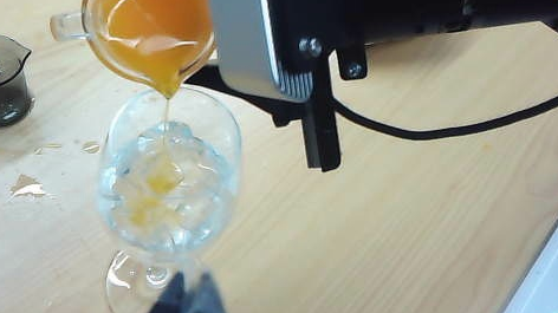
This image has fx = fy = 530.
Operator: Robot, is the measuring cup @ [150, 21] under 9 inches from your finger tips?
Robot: yes
